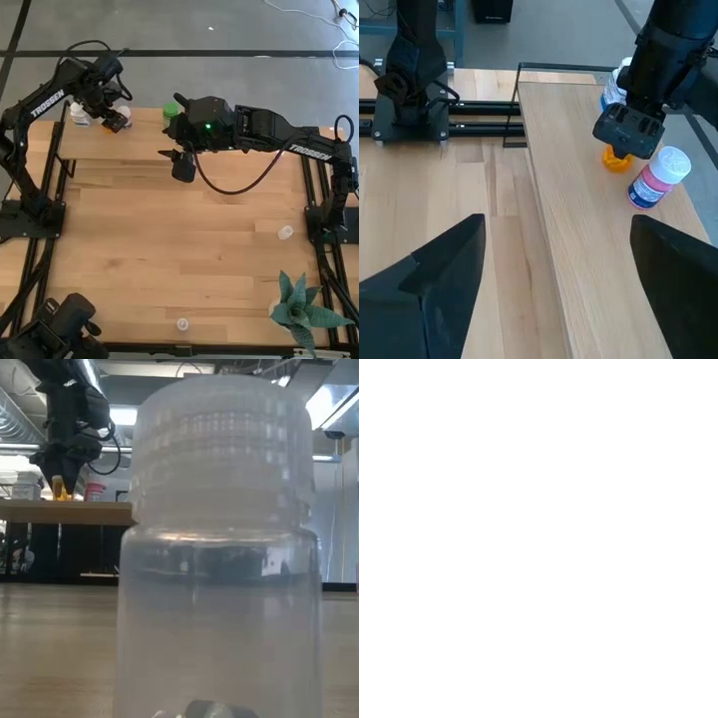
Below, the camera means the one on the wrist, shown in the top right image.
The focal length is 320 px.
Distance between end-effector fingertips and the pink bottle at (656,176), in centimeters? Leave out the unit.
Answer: 27
